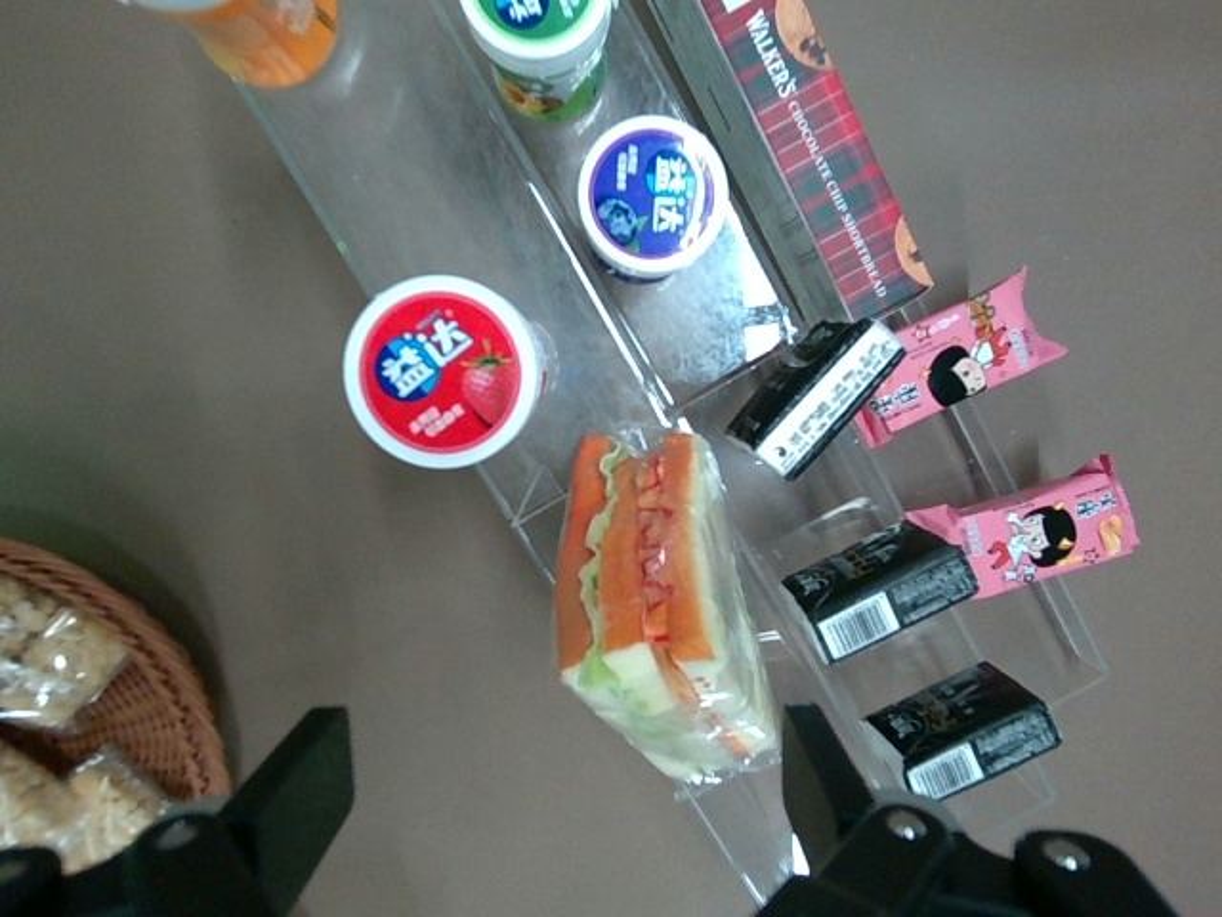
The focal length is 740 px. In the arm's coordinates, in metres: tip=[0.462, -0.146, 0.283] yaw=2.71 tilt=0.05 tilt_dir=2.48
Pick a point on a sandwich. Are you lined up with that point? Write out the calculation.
Sandwich: pixel (655, 639)
Going straight down, the gripper lands at: (576, 624)
Offset right in the picture ~ 0.021 m
Offset up in the picture ~ 0.000 m
Picture right, in the arm's axes = (cos(yaw), sin(yaw)) = (cos(2.71), sin(2.71)) = (-0.908, 0.418)
Picture up, in the arm's axes = (-sin(yaw), cos(yaw)) = (-0.418, -0.908)
Move = offset right * picture right + offset up * picture up = 0.021 * (-0.908, 0.418) + 0.000 * (-0.418, -0.908) = (-0.019, 0.009) m
Target = tip + move = (0.462, -0.146) + (-0.019, 0.009) = (0.443, -0.137) m
Distance to move = sqrt((-0.019)**2 + 0.009**2) = 0.021 m
Lined up (within 0.02 m)? 0.021 >= 0.02, so no
